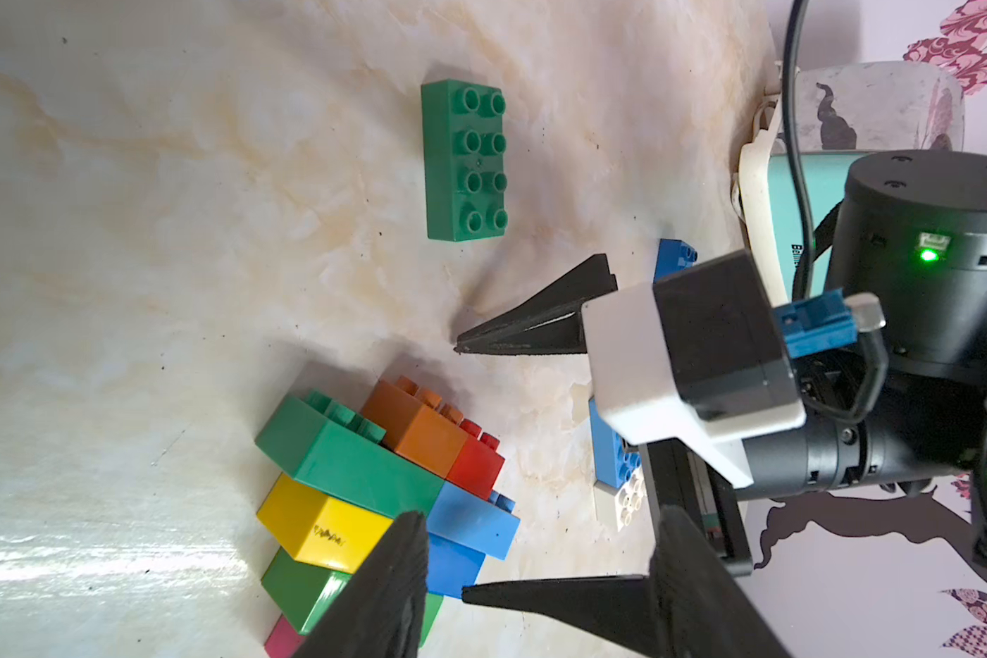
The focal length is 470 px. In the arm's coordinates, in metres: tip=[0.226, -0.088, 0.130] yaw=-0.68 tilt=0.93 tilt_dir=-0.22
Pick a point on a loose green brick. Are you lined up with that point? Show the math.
Loose green brick: pixel (463, 160)
Spot straight below the gripper: (316, 419)
Error right in the image ≈ 0.069 m
Error up in the image ≈ 0.084 m
Image right, in the arm's axes = (cos(yaw), sin(yaw)) = (cos(-0.68), sin(-0.68)) = (0.778, -0.629)
Image up, in the arm's axes = (-sin(yaw), cos(yaw)) = (0.629, 0.778)
Move = error right × image right + error up × image up = 0.069 × (0.778, -0.629) + 0.084 × (0.629, 0.778) = (0.107, 0.022) m
New position = tip + move = (0.226, -0.088) + (0.107, 0.022) = (0.333, -0.066) m
Length of the move = √(0.107² + 0.022²) = 0.109 m
Lined up (within 0.02 m)? 0.109 ≥ 0.02, so no
